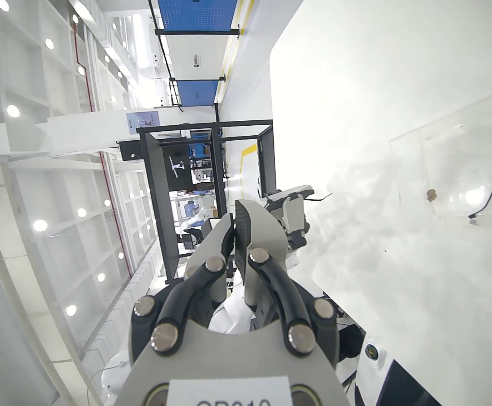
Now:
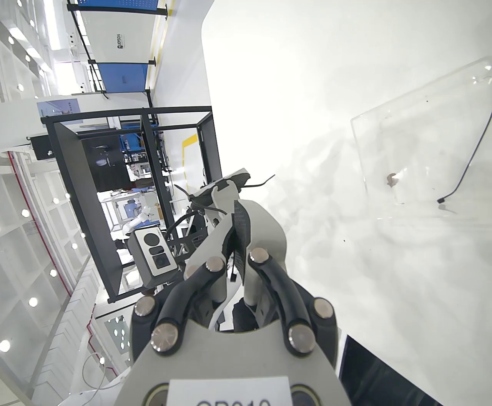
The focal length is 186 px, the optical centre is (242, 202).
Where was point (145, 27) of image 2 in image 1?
[219, 47]
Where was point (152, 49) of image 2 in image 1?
[223, 66]
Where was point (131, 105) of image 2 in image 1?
[203, 119]
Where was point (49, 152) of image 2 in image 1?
[132, 155]
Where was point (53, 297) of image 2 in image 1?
[117, 276]
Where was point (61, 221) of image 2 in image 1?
[134, 212]
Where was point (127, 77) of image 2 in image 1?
[199, 92]
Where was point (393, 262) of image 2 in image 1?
[430, 274]
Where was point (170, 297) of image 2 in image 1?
on the gripper
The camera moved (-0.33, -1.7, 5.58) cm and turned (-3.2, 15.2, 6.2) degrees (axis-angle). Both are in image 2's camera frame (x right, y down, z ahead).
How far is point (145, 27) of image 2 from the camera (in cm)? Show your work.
Match in image 1: (219, 47)
Lens distortion: too large to triangulate
Estimated depth ≈ 223.8 cm
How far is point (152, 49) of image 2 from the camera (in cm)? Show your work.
Match in image 1: (223, 66)
Lens distortion: too large to triangulate
Estimated depth ≈ 261.7 cm
